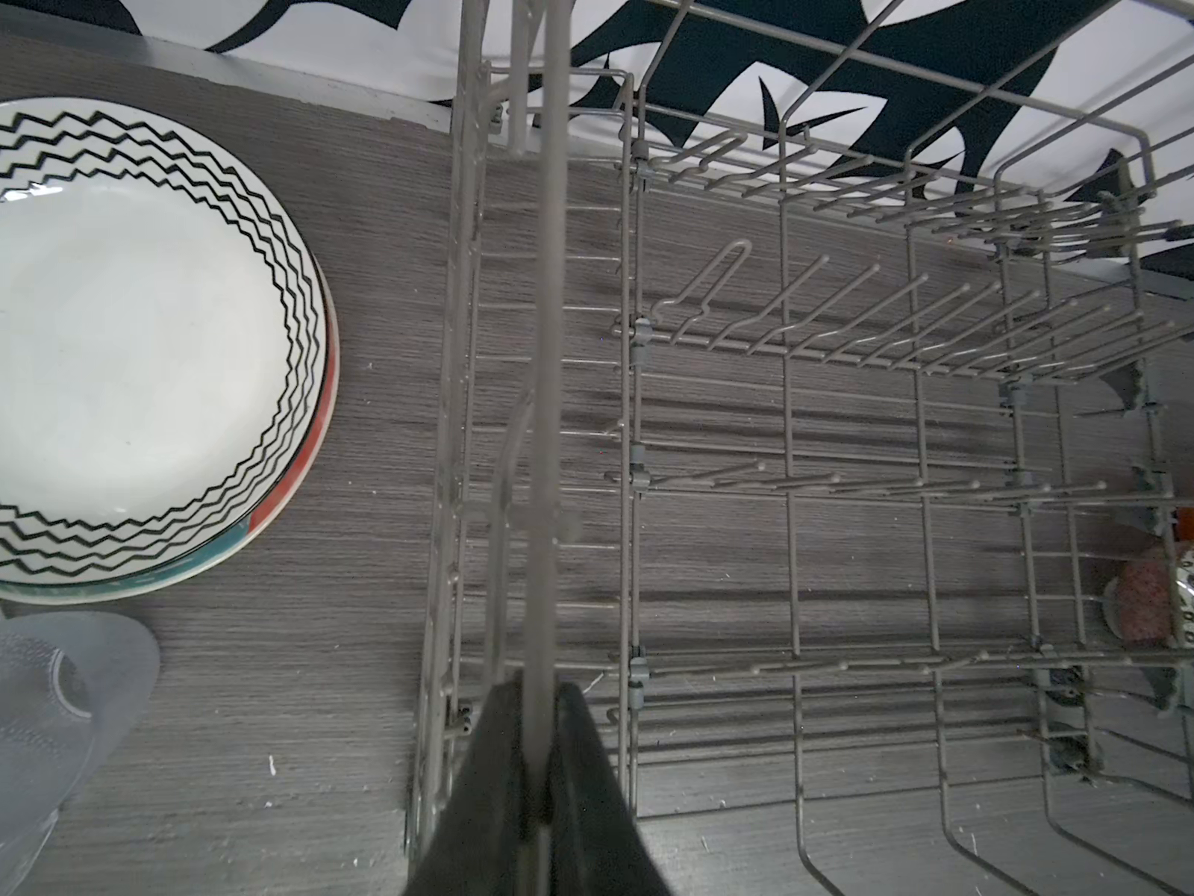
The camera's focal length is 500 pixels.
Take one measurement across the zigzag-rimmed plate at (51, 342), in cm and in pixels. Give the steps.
Actual span ≈ 21.0 cm
Opposite edges: (67, 97), (67, 603)
Apparent span = 603 − 97 = 506 px
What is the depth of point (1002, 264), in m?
0.429
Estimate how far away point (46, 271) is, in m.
0.248
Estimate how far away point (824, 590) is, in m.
0.355
